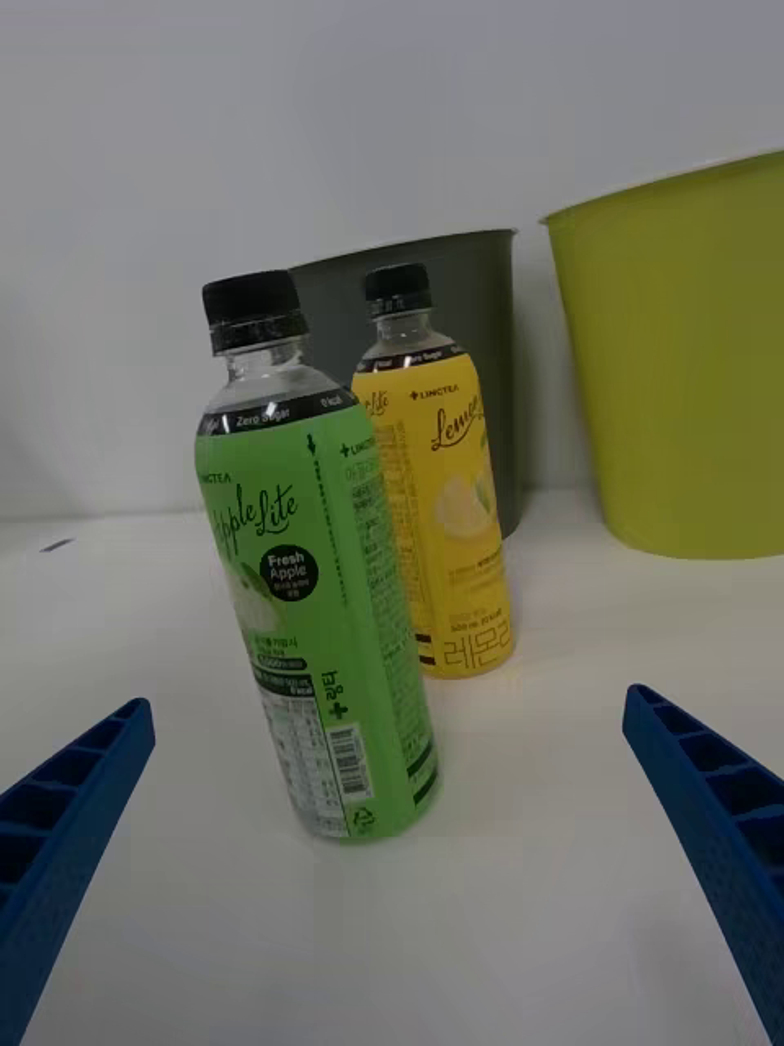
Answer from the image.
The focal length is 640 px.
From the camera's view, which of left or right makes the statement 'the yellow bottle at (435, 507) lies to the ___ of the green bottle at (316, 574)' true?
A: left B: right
B

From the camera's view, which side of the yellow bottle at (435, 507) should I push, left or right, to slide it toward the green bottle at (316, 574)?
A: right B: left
A

